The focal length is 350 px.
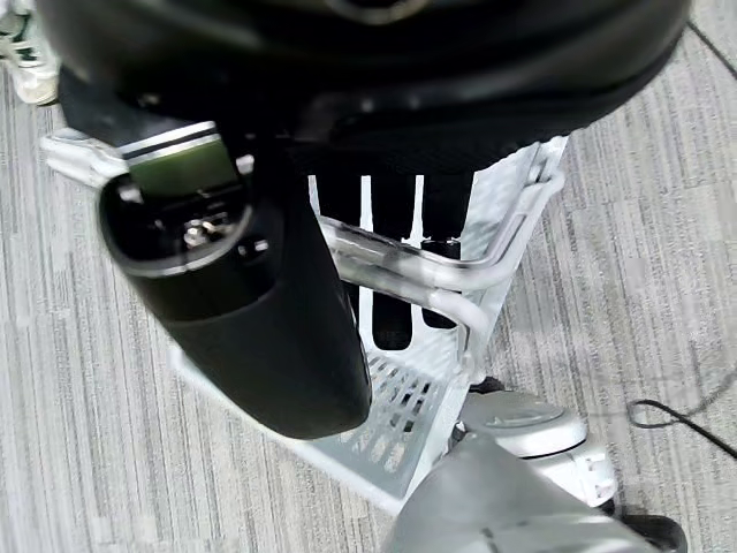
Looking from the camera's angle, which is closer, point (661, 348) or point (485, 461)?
point (485, 461)

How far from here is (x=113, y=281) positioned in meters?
0.76

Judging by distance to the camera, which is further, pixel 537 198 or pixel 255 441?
pixel 255 441

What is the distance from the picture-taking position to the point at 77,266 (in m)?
0.78

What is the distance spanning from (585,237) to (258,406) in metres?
0.66

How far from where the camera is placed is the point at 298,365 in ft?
0.23

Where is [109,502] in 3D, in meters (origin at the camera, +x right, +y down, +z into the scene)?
(-0.552, 0.461, 0.735)

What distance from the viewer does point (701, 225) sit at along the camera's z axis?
1.842 ft

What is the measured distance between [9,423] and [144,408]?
1.196 ft

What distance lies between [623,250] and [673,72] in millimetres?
318

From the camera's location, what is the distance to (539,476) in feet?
0.75

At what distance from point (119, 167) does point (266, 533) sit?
0.74m

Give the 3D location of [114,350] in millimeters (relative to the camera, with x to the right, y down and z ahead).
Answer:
(-551, 138, 753)

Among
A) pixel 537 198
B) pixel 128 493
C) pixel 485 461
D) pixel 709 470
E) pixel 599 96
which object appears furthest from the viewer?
pixel 128 493

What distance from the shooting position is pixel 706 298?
0.56 metres

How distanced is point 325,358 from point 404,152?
43mm

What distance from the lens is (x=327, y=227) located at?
11.6 cm

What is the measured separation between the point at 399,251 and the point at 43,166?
106.8 cm

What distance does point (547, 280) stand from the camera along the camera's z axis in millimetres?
594

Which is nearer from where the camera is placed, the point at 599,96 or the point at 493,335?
the point at 599,96

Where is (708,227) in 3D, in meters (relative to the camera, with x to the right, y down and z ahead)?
(0.553, -0.097, 0.560)

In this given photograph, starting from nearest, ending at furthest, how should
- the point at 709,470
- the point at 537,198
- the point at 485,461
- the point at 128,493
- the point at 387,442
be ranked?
the point at 537,198
the point at 485,461
the point at 387,442
the point at 709,470
the point at 128,493

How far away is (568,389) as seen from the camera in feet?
1.90
